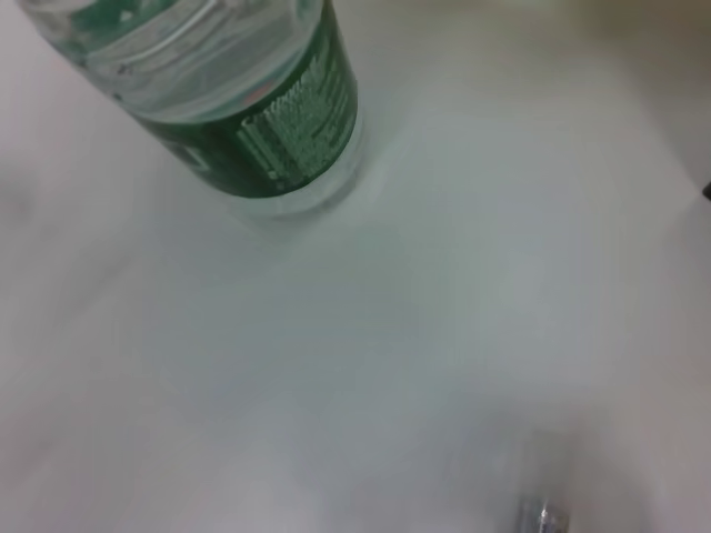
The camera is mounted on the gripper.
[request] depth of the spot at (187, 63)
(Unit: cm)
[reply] I'd estimate 13.3 cm.
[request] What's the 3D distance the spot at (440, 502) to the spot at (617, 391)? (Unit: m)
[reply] Estimated: 0.062 m.
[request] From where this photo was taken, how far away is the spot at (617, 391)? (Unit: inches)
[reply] 7.9 in or so.
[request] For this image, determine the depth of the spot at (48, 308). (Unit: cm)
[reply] Depth: 23.3 cm.
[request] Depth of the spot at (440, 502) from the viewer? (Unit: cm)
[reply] Roughly 20.1 cm from the viewpoint.
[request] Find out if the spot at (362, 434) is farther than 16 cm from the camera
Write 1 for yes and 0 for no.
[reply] 1
